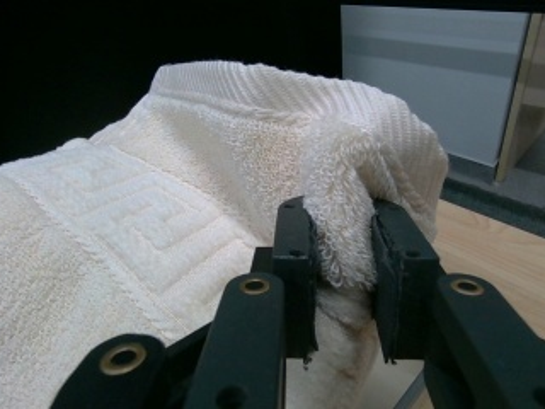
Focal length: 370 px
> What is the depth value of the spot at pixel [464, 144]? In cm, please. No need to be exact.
134 cm
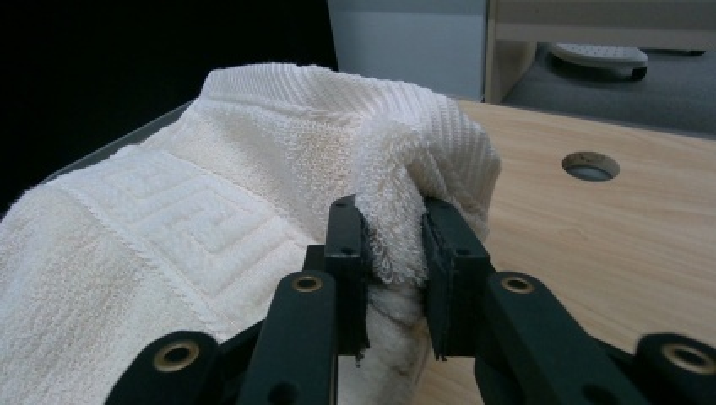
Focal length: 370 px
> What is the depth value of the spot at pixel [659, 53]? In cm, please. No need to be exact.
164 cm
